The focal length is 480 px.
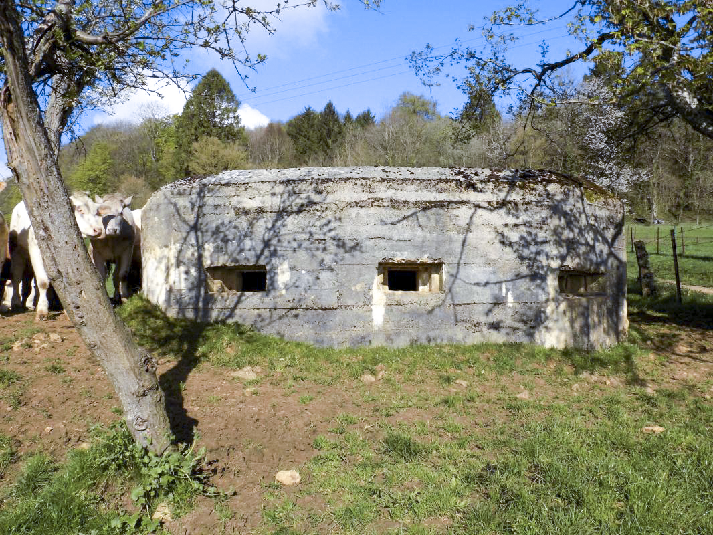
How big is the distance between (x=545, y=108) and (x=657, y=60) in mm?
3125

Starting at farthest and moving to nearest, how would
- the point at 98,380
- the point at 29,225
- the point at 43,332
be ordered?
the point at 29,225
the point at 43,332
the point at 98,380

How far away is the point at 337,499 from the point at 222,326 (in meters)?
3.48

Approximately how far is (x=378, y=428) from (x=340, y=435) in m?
0.40

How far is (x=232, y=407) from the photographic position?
5.03 m

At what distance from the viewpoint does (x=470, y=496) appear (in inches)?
148

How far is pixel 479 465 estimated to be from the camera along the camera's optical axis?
4.12 m

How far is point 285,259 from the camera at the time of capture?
22.1 ft

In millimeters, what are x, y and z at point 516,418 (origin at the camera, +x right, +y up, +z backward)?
(1671, -1587, -5027)

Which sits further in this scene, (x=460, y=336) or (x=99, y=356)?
(x=460, y=336)

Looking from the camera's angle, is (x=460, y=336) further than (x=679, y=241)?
No

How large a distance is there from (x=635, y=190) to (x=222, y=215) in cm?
3149

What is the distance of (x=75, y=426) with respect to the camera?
4.55 metres

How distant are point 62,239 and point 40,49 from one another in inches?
65.8

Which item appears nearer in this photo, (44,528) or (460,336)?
(44,528)

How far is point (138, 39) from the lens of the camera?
4820 millimetres

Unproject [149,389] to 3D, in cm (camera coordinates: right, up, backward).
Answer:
(-167, -99, -388)

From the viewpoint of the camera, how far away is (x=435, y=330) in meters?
6.68

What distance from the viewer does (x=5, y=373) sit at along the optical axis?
5.22 m

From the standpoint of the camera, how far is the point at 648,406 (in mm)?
5359

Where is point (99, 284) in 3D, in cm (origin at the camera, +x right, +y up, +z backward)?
(-199, -13, -373)

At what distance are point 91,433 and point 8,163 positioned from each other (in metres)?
2.40

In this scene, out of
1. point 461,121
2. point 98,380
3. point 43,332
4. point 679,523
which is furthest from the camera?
point 461,121
